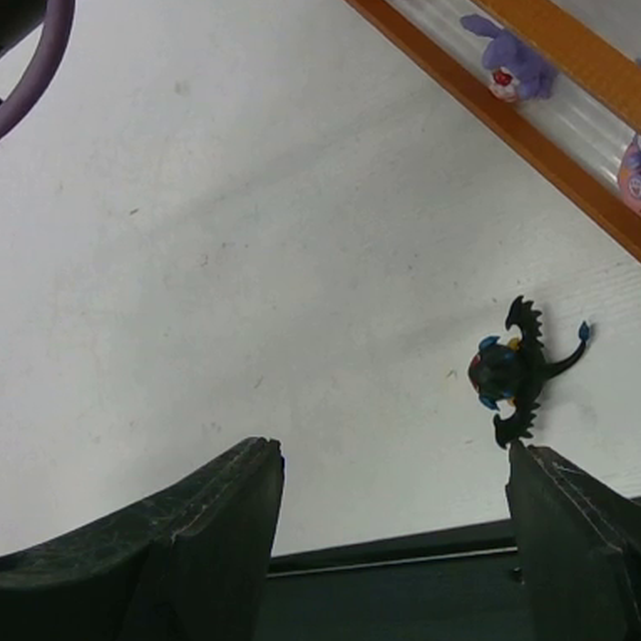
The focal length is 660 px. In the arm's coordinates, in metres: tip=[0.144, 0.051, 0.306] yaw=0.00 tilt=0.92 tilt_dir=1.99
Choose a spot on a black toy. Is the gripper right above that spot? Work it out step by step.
Black toy: pixel (514, 370)
Going straight down, the gripper lands at: (616, 307)
Gap right in the picture ≈ -0.054 m
Gap up in the picture ≈ -0.040 m
Picture right, in the arm's axes = (cos(yaw), sin(yaw)) = (cos(0.00), sin(0.00)) = (1.000, 0.000)
Picture up, in the arm's axes = (-sin(yaw), cos(yaw)) = (0.000, 1.000)
Move = gap right × picture right + gap up × picture up = -0.054 × (1.000, 0.000) + (-0.040) × (0.000, 1.000) = (-0.054, -0.040) m
Goal = tip + move = (0.144, 0.051) + (-0.054, -0.040) = (0.090, 0.011) m
Length of the move = √((-0.054)² + (-0.040)²) = 0.067 m
Lined up (within 0.02 m)? 0.067 ≥ 0.02, so no
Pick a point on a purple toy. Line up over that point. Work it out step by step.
Purple toy: pixel (521, 76)
Going straight down, the gripper lands at: (616, 307)
Gap right in the picture ≈ -0.058 m
Gap up in the picture ≈ 0.149 m
Picture right, in the arm's axes = (cos(yaw), sin(yaw)) = (cos(0.00), sin(0.00)) = (1.000, 0.000)
Picture up, in the arm's axes = (-sin(yaw), cos(yaw)) = (0.000, 1.000)
Move = gap right × picture right + gap up × picture up = -0.058 × (1.000, 0.000) + 0.149 × (0.000, 1.000) = (-0.058, 0.149) m
Goal = tip + move = (0.144, 0.051) + (-0.058, 0.149) = (0.086, 0.200) m
Length of the move = √((-0.058)² + 0.149²) = 0.160 m
Lined up before moving (within 0.02 m)? 0.160 ≥ 0.02, so no
